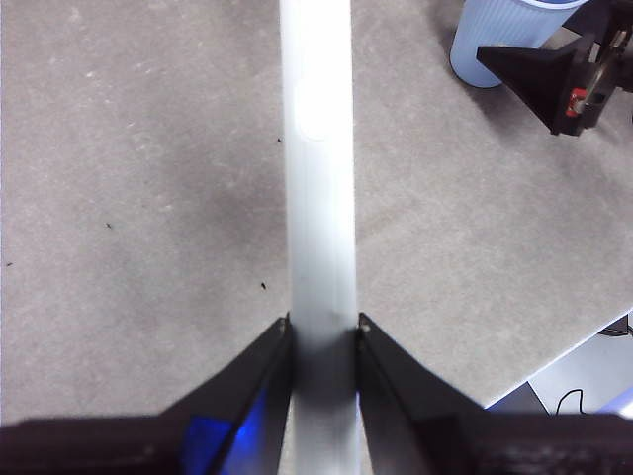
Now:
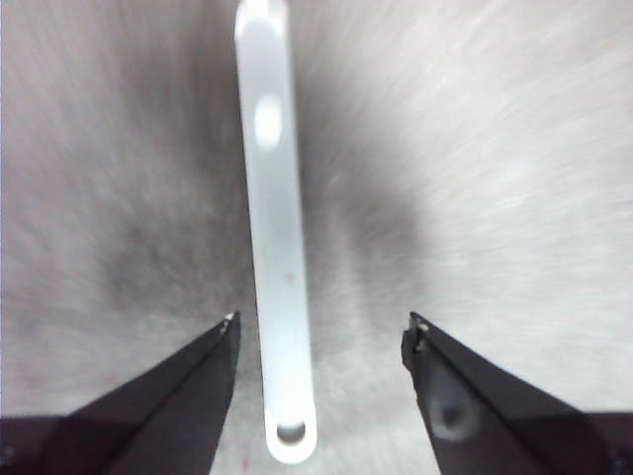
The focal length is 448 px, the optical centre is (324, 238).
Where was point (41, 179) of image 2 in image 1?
[183, 165]
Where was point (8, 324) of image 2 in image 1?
[188, 230]
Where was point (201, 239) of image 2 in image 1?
[263, 172]
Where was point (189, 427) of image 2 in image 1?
on the gripper
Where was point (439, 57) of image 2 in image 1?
[355, 57]
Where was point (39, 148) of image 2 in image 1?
[178, 152]
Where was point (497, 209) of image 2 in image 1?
[409, 119]
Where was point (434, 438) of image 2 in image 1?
on the gripper
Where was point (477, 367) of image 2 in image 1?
on the gripper
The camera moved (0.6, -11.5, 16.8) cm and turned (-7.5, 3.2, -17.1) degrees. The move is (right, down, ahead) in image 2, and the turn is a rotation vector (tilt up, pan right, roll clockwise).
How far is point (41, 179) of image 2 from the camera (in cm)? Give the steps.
Same point in image 1: (183, 165)
Lens distortion: small
Corrected for the turn = (183, 165) rotated by (7.5, -3.2, 17.1) degrees = (188, 57)
Parallax in x = 188 − 41 = 147 px
Pixels from centre = 188 − 324 = -136 px
Depth = (focal length × move right − pixels from centre × move ahead) / parallax = (448 × 0.6 − (-136) × 16.8) / 147 = (268.8 − (-2284.8)) / 147 = 2553.6 / 147 = 17.4 cm
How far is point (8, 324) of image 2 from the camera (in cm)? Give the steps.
Same point in image 1: (188, 230)
Lens distortion: small
Corrected for the turn = (188, 230) rotated by (7.5, -3.2, 17.1) degrees = (176, 126)
Parallax in y = 126 − 324 = -198 px
Pixels from centre = 126 − 238 = -112 px
Depth = (focal length × move down − pixels from centre × move ahead) / parallax = (448 × (-11.5) − (-112) × 16.8) / (-198) = (-5152 − (-1881.6)) / (-198) = -3270.4 / (-198) = 16.5 cm
